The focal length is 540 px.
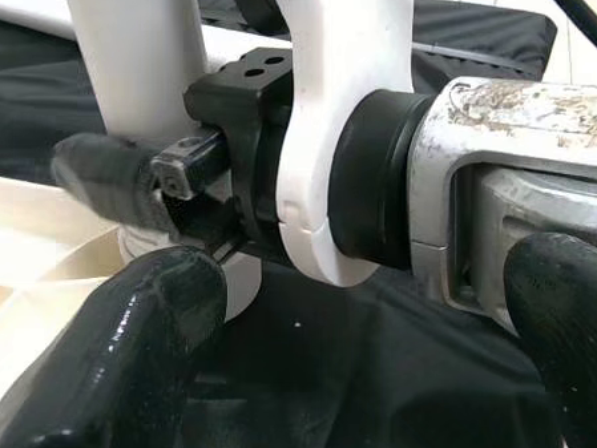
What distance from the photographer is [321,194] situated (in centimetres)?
13.3

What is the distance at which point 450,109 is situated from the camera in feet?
0.396

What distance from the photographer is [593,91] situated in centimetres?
11.8

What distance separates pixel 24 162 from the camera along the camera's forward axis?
29.0 centimetres

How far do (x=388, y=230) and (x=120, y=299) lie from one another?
76 mm

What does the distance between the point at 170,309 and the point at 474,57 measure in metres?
0.381

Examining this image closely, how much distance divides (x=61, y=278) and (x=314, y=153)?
137 millimetres

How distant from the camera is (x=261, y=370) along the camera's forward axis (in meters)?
0.207

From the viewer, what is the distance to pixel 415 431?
0.188 m

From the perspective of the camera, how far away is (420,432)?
18.8 cm

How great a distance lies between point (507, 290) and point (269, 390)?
4.73 inches

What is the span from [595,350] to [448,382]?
5.50 inches

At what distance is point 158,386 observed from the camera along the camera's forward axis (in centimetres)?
7.1

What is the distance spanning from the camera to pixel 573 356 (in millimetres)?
76

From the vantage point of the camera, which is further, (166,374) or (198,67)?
(198,67)

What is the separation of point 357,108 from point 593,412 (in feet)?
0.287

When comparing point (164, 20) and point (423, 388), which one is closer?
point (164, 20)

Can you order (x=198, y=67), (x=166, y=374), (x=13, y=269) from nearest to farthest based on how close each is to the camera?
(x=166, y=374) < (x=198, y=67) < (x=13, y=269)

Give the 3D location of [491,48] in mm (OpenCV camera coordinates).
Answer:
(149, -136, 410)

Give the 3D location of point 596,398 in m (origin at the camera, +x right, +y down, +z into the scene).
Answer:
(0.039, 0.023, 0.069)

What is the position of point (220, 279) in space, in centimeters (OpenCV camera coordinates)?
(-1.4, 1.0, 9.8)

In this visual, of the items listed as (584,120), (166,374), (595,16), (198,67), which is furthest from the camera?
(198,67)

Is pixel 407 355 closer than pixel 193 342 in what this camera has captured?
No
